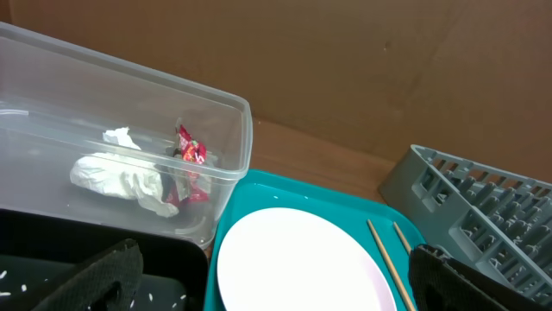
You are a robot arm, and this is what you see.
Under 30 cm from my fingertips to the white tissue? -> Yes
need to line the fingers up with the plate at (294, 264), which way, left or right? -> Right
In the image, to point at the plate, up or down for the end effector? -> Down
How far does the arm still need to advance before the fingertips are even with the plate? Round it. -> 15 cm
